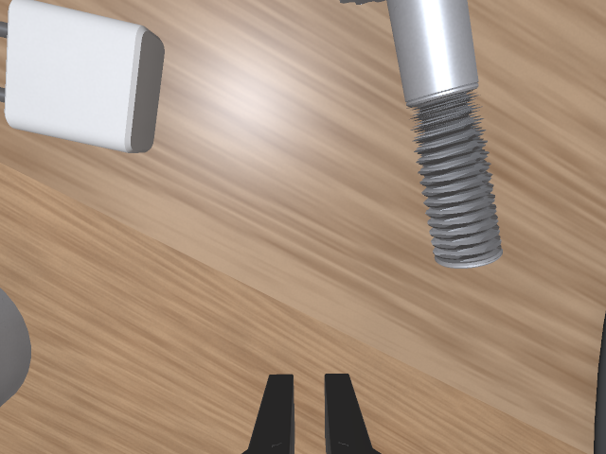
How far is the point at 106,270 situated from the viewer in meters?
0.14

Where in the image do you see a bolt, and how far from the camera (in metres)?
[451,147], 0.101 metres

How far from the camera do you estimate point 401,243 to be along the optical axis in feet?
0.45

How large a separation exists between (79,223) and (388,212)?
0.374 ft

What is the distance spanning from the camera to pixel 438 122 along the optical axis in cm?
10.0

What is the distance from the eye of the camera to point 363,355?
0.15m

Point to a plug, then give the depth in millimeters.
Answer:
(81,77), 104 millimeters

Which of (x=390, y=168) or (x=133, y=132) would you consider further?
(x=390, y=168)

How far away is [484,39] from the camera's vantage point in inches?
4.80

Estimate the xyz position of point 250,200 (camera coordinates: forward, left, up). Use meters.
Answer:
(0.133, 0.019, 0.010)

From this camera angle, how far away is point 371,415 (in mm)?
155

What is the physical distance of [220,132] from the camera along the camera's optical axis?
0.419ft

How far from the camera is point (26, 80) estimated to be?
105 mm

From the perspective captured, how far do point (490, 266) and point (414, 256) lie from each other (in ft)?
0.10

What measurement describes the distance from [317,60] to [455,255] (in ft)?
0.25

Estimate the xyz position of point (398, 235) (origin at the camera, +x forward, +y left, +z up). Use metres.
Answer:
(0.136, -0.035, -0.003)

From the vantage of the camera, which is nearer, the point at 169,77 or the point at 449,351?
the point at 169,77

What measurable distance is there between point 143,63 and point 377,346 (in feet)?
0.42

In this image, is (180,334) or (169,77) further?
(180,334)
